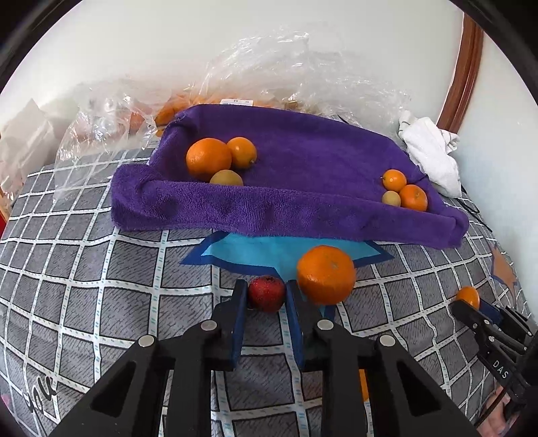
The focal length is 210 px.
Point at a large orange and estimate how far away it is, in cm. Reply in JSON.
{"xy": [326, 274], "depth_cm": 11.9}
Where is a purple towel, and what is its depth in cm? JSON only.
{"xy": [303, 208], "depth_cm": 14.8}
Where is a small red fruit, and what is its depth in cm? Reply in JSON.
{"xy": [266, 293], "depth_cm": 10.9}
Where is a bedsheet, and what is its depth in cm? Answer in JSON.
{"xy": [101, 269], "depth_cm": 11.5}
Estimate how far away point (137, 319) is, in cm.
10.2
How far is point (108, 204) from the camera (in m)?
0.158
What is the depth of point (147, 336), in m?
0.063
